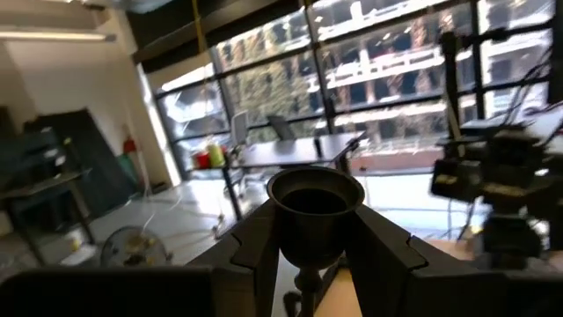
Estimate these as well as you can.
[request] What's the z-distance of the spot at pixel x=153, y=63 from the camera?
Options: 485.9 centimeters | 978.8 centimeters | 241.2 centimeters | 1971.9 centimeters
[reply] 485.9 centimeters
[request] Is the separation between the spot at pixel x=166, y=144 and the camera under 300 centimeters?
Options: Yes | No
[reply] No
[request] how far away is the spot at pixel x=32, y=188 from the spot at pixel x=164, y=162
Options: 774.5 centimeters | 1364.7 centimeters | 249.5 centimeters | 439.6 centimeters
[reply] 249.5 centimeters
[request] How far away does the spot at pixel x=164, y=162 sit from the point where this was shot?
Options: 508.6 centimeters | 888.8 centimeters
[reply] 508.6 centimeters
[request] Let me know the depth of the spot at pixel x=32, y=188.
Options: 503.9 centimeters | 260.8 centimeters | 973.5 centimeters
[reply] 260.8 centimeters
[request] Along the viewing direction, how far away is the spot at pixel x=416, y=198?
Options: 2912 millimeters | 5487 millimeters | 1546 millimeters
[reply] 2912 millimeters
